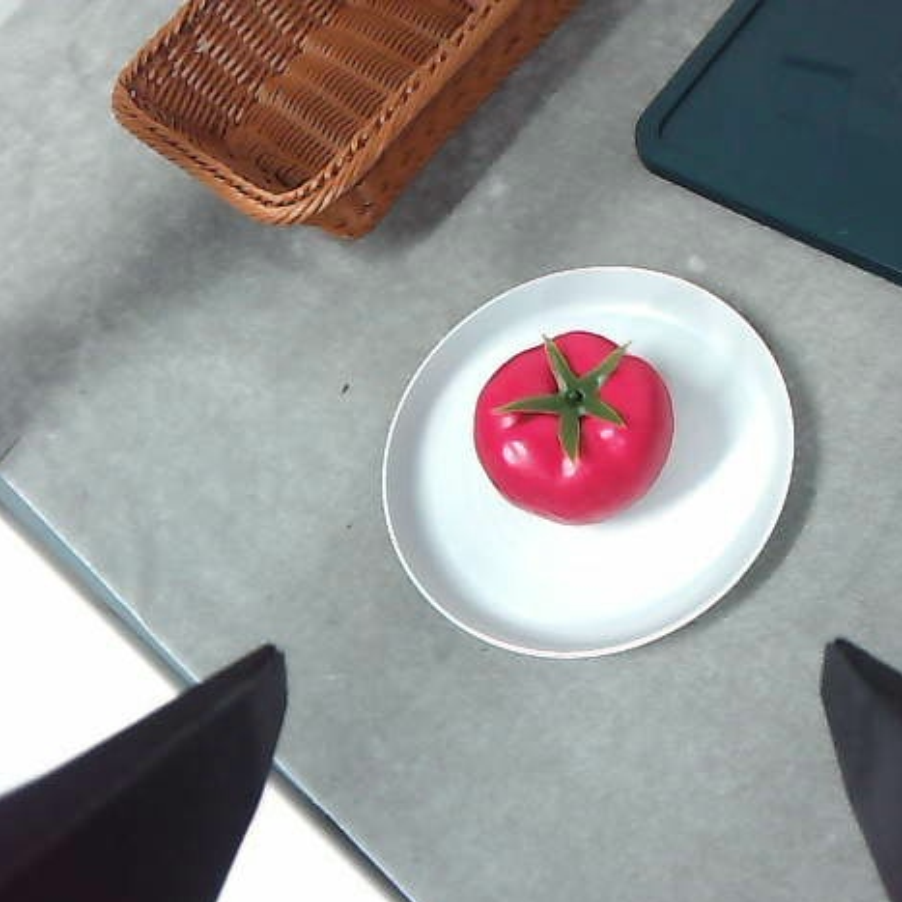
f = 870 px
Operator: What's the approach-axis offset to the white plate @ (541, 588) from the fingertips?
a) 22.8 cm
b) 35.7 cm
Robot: a) 22.8 cm
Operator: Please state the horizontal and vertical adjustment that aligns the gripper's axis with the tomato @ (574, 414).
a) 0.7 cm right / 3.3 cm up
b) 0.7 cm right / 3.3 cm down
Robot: b) 0.7 cm right / 3.3 cm down
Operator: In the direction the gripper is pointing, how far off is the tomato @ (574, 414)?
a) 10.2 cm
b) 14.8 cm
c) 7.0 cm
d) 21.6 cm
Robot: d) 21.6 cm
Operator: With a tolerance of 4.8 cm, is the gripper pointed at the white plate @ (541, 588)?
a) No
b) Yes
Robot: a) No
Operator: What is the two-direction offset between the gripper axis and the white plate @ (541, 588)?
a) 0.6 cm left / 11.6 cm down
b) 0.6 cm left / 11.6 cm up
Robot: a) 0.6 cm left / 11.6 cm down
